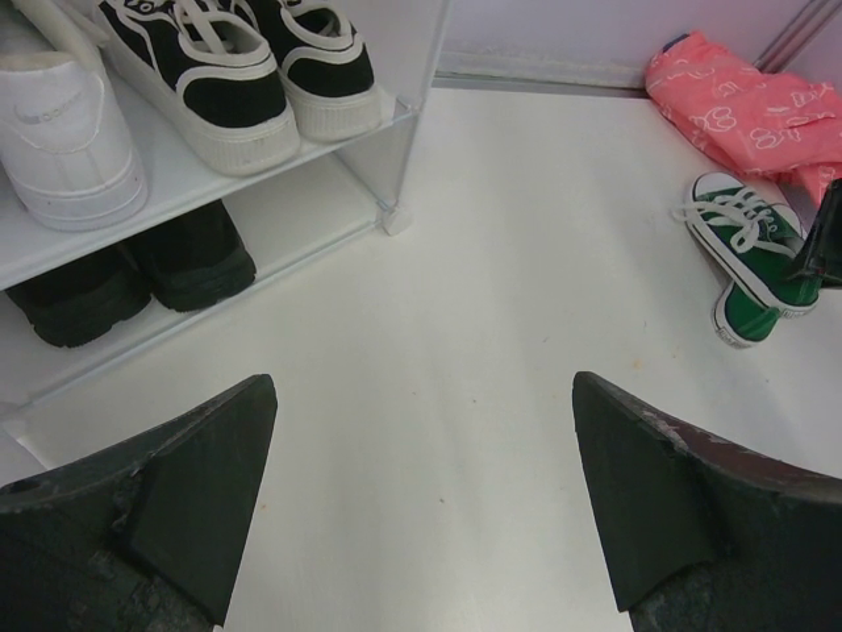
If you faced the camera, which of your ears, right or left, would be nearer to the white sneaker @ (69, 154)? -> Right.
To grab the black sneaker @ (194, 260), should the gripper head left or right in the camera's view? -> Left.
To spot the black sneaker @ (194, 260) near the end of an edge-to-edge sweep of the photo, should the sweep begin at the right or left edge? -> Right.
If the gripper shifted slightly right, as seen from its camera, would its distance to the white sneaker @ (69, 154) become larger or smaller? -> Larger.
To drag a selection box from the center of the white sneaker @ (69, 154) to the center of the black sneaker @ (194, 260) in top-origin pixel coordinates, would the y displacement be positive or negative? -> Positive.
